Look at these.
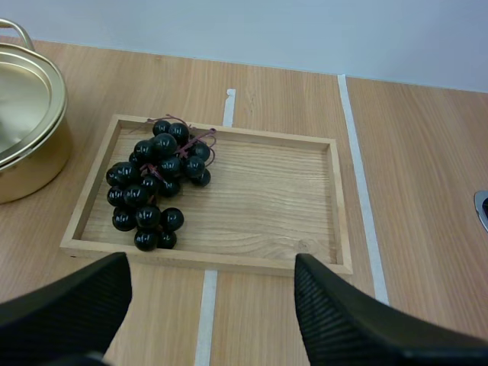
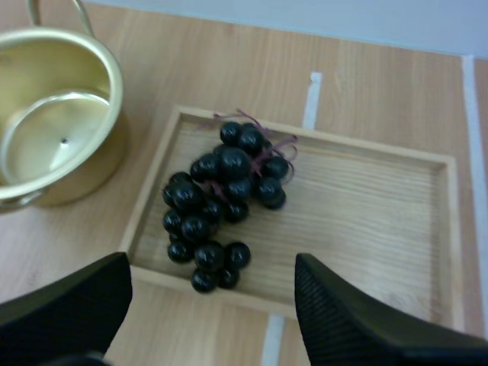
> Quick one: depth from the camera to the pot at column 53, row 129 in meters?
0.299 m
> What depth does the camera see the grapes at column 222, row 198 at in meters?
0.225 m
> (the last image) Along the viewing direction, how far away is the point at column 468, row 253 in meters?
0.247 m
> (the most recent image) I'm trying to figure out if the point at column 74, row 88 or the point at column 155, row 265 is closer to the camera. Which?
The point at column 155, row 265
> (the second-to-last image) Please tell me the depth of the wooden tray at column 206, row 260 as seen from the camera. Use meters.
0.262 m
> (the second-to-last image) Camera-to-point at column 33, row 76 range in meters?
0.293 m
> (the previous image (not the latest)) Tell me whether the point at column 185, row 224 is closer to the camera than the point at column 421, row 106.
Yep
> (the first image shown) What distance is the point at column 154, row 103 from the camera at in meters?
0.381 m
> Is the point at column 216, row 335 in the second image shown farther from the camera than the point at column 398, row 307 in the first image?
Nope
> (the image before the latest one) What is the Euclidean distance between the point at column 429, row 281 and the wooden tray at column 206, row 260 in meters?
0.222 m
